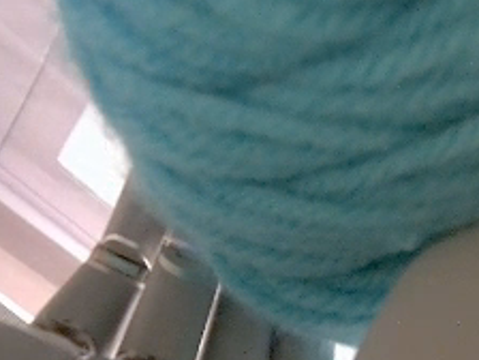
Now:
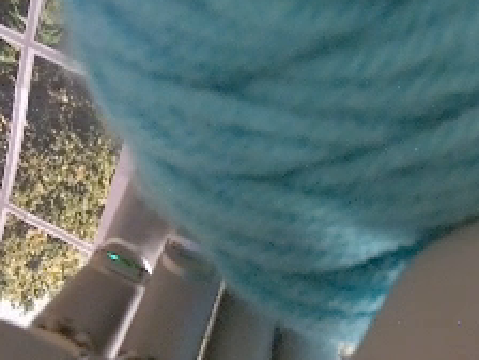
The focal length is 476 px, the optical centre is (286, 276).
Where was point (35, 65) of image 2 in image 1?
out of view
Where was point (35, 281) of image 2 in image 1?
out of view
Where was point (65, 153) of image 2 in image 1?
out of view
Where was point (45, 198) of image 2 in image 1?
out of view
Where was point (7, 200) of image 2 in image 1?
out of view
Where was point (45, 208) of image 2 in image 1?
out of view
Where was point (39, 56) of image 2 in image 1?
out of view
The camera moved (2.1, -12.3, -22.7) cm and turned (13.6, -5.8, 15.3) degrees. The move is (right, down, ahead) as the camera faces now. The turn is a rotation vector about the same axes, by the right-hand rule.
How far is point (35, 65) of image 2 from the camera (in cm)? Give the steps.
In image 1: out of view, so can't triangulate
Estimated depth ≈ 55.4 cm
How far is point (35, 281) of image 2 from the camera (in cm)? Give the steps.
In image 1: out of view, so can't triangulate
Estimated depth ≈ 67.5 cm
